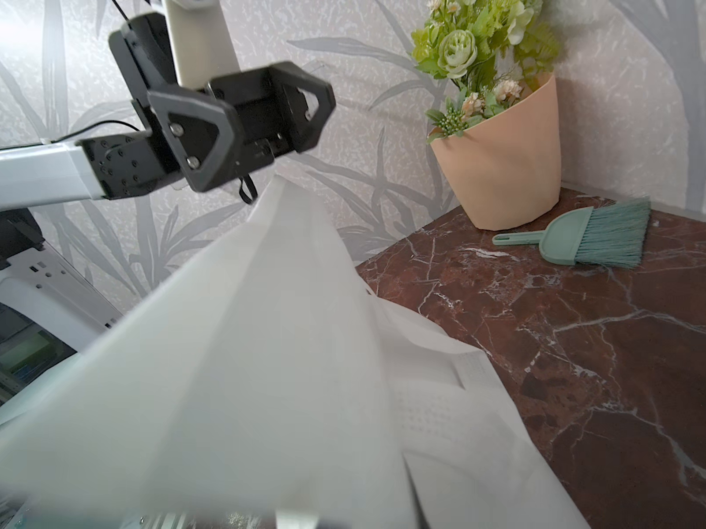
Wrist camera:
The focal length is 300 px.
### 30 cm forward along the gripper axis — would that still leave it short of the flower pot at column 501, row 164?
Yes.

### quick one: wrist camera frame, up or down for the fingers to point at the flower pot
Up.

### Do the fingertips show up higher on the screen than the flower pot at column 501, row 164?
No.

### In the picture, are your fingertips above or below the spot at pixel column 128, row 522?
Above.

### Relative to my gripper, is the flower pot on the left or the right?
Right.

